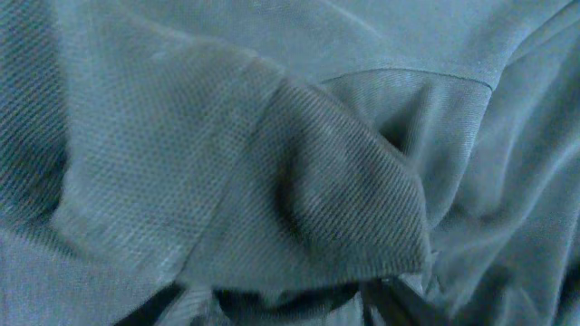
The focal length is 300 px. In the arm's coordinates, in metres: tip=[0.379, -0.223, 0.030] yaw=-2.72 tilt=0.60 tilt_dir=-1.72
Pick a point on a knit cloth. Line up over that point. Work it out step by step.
Knit cloth: at (300, 181)
Going straight down, the gripper lands at: (287, 267)
Gap right in the image ~ -0.001 m
Gap up in the image ~ 0.029 m
Image right, in the arm's axes = (cos(yaw), sin(yaw)) = (cos(-2.72), sin(-2.72)) = (-0.912, -0.409)
Image up, in the arm's axes = (-sin(yaw), cos(yaw)) = (0.409, -0.912)
Move = gap right * image right + gap up * image up = -0.001 * (-0.912, -0.409) + 0.029 * (0.409, -0.912) = (0.013, -0.026) m
Target = tip + move = (0.379, -0.223) + (0.013, -0.026) = (0.392, -0.249) m
Distance to move = sqrt(0.013**2 + (-0.026)**2) = 0.029 m
Lined up to begin with (within 0.02 m)? 0.029 >= 0.02, so no
